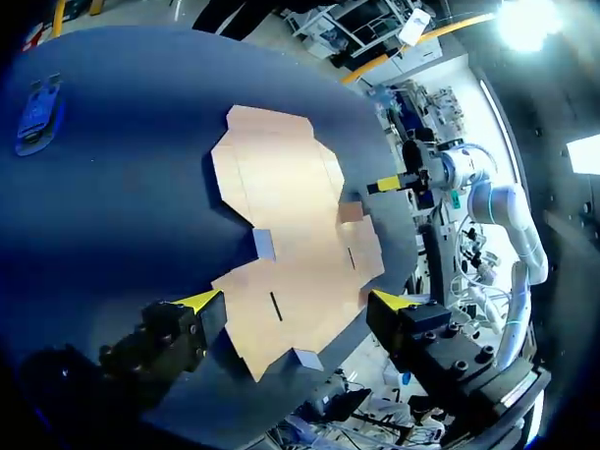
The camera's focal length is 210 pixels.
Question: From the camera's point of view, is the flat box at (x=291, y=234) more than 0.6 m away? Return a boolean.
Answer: False

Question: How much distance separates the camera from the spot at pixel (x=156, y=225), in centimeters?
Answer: 17.4 cm

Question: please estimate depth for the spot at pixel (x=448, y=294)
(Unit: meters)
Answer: 1.300 m

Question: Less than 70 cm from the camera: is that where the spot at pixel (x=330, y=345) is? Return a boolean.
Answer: True

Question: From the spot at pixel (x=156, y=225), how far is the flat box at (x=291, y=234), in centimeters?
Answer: 17.8 cm

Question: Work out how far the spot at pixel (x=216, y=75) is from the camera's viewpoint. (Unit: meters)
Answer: 0.246 m

